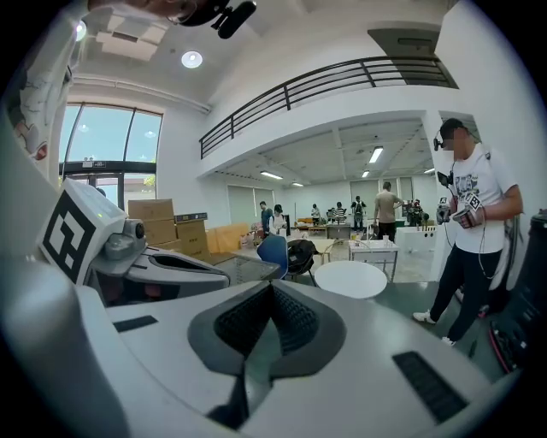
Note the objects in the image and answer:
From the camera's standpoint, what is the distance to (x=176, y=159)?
251.1 cm

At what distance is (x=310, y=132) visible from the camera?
1.788 meters

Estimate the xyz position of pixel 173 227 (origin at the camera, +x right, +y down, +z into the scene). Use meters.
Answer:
(-1.781, 0.175, 1.924)

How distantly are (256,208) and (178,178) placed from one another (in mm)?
2845

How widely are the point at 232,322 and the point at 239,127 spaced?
3.180 meters

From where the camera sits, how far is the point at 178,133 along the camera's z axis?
240.6cm

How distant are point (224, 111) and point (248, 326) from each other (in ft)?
12.534

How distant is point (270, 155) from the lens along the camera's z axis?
2879mm

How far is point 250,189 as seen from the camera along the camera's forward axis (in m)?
4.581

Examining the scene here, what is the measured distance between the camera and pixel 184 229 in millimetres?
2069

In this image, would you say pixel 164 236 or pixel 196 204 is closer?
pixel 164 236

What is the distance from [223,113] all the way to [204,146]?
97.9 centimetres

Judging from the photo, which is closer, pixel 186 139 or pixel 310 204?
pixel 186 139

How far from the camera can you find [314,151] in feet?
8.992

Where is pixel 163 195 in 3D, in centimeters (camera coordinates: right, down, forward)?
(-251.0, -49.2, 237.7)

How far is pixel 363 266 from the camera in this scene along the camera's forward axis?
0.921m

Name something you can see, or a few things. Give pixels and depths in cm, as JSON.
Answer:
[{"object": "table", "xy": [350, 278], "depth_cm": 81.5}]

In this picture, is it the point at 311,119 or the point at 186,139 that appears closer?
the point at 311,119
